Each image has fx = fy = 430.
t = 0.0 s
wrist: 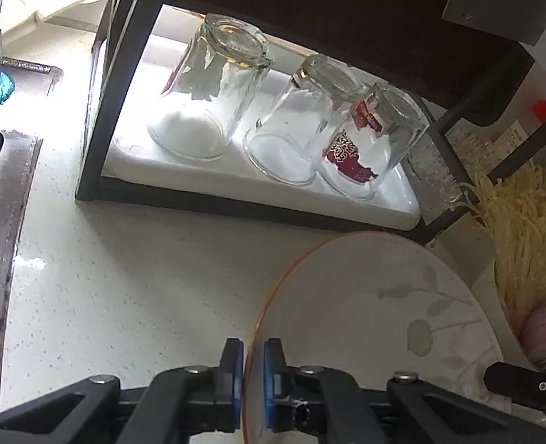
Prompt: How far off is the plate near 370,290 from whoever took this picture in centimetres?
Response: The plate near 370,290 lies at roughly 21.7 cm from the camera.

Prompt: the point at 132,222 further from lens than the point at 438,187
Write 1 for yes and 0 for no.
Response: 0

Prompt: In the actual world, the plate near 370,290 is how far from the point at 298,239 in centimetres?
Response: The distance from the plate near 370,290 to the point at 298,239 is 9.5 cm.

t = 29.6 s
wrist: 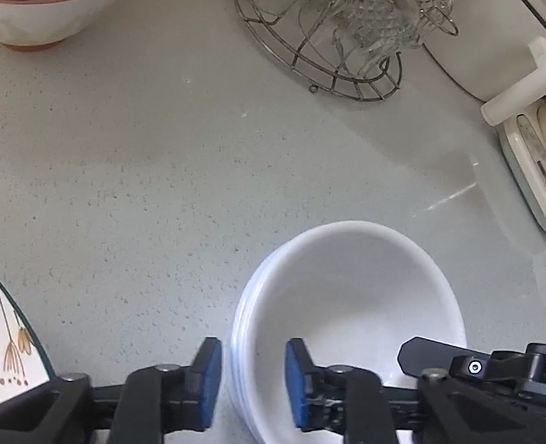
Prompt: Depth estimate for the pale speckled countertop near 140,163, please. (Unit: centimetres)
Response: The camera is separated from the pale speckled countertop near 140,163 by 22.7 cm.

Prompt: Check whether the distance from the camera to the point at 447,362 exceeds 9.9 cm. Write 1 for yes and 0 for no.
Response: 1

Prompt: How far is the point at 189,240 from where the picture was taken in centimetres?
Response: From the viewpoint of this photo, the point at 189,240 is 22.4 cm away.

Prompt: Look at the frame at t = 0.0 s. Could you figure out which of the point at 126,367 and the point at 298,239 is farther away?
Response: Between the point at 126,367 and the point at 298,239, the more distant from the lens is the point at 298,239.

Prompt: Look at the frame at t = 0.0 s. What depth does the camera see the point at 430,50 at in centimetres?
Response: The scene depth at the point at 430,50 is 28.3 cm.

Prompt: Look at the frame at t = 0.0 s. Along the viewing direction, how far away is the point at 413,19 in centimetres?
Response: The camera sees the point at 413,19 at a depth of 25.7 cm.

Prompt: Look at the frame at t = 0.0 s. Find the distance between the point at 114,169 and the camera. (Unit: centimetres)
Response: The point at 114,169 sits 23.4 cm from the camera.

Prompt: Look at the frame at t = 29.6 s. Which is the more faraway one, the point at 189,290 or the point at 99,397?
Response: Of the point at 189,290 and the point at 99,397, the one with the larger depth is the point at 189,290.

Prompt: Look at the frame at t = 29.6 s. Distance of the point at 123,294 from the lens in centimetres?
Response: The range from the camera to the point at 123,294 is 19.6 cm.

